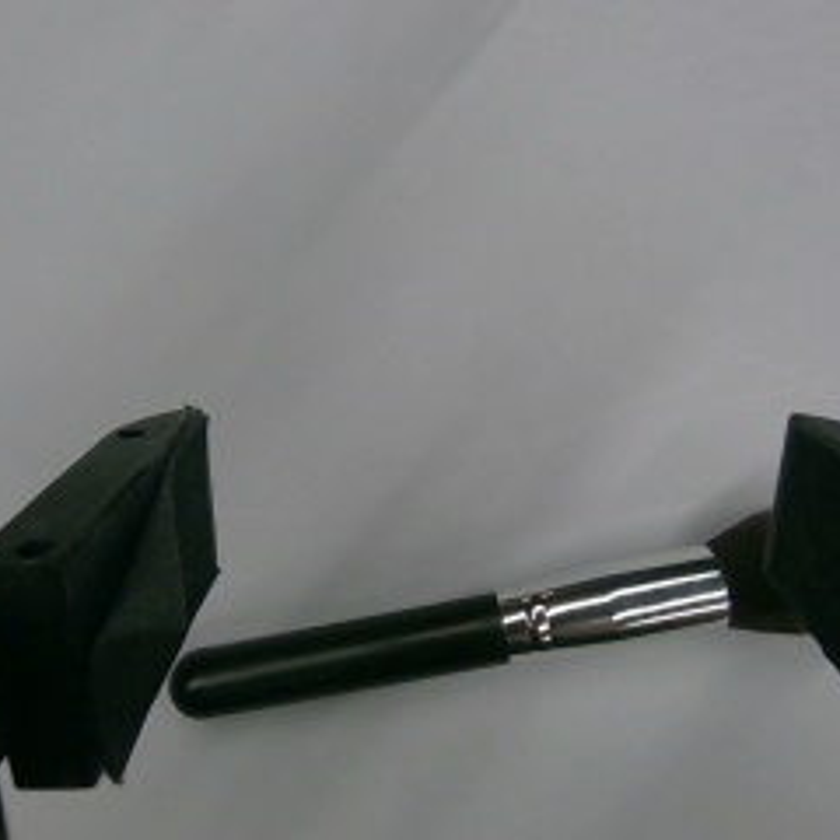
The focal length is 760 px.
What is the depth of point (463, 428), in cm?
19.5
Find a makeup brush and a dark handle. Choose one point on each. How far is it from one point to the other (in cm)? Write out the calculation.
Makeup brush: pixel (656, 593), depth ≈ 17.1 cm
Dark handle: pixel (435, 638), depth ≈ 17.4 cm
Offset in the image plane ≈ 5.1 cm
Depth offset = 17.4 - 17.1 = 0.3 cm
Total distance = sqrt(offset in the image plane^2 + depth offset^2) = sqrt(5.1^2 + 0.3^2) = 5.1 cm
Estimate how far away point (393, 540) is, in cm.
19.2
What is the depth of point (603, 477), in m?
0.193
